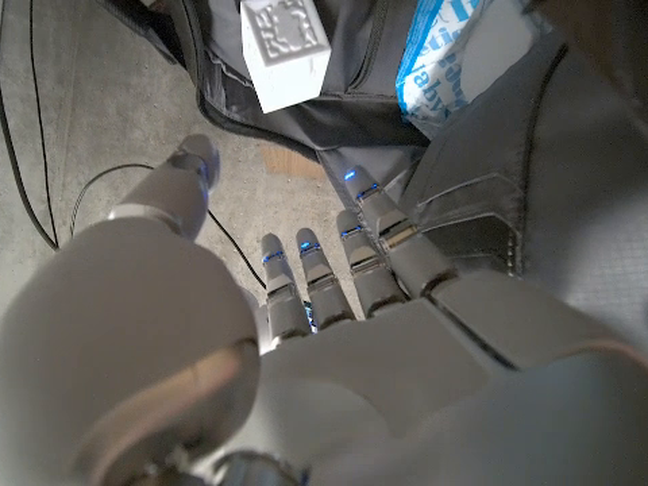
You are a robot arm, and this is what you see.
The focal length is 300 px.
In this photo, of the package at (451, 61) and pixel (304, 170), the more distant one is pixel (304, 170).
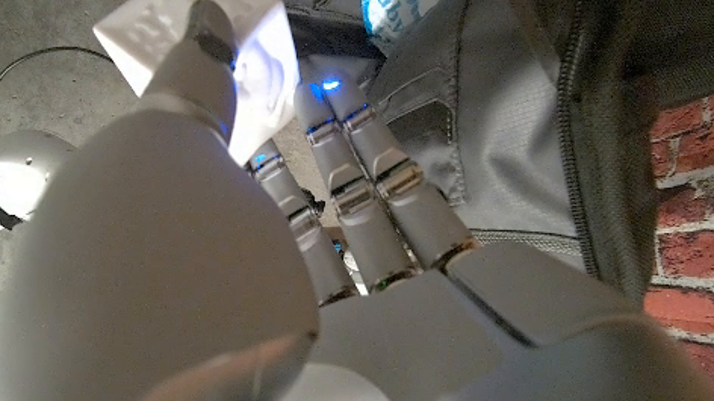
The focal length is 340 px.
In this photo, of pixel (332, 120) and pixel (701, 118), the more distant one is pixel (701, 118).
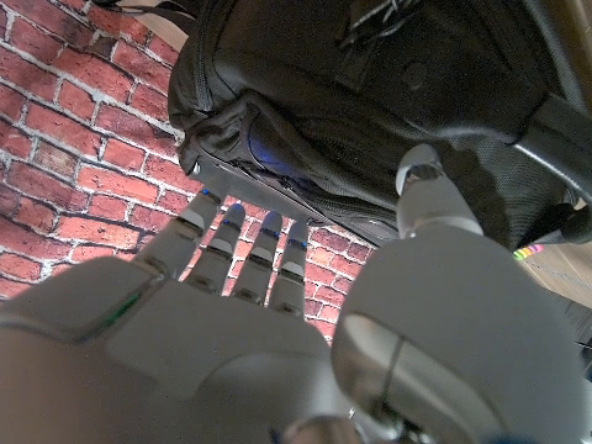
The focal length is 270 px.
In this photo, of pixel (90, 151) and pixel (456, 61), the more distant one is pixel (90, 151).
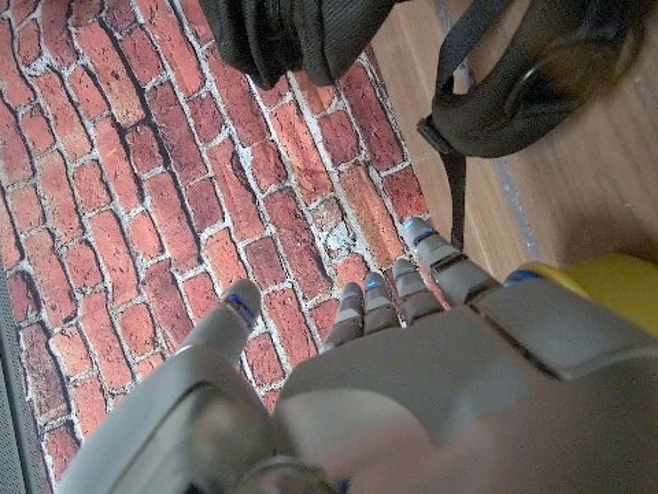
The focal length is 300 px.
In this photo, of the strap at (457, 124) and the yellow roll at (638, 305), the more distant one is the strap.
